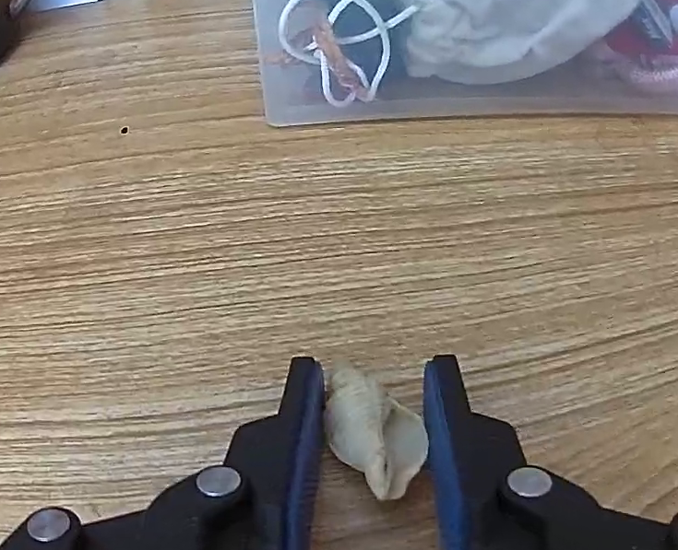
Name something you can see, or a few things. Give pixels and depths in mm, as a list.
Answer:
- desk (100,281): 153 mm

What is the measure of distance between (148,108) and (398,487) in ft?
0.54

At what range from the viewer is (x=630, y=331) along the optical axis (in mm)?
145

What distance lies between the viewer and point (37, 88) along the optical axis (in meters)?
0.21

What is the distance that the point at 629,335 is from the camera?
0.14 meters

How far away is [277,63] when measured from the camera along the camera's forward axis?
0.17 metres

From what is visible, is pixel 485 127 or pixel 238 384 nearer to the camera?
pixel 238 384

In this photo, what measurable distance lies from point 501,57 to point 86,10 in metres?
0.22

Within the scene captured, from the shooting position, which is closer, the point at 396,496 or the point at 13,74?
the point at 396,496

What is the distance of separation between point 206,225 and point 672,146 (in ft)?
0.60

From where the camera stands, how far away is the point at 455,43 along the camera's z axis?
175 mm

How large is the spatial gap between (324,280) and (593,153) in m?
0.12

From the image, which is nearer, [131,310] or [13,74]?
[131,310]

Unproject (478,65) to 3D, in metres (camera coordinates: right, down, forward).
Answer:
(0.048, -0.073, 0.184)

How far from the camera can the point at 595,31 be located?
17.4 cm

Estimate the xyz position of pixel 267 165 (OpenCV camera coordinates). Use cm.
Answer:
(-2.4, -3.6, 18.4)

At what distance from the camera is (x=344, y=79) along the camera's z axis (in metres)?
0.18

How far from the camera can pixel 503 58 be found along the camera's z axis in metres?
0.18
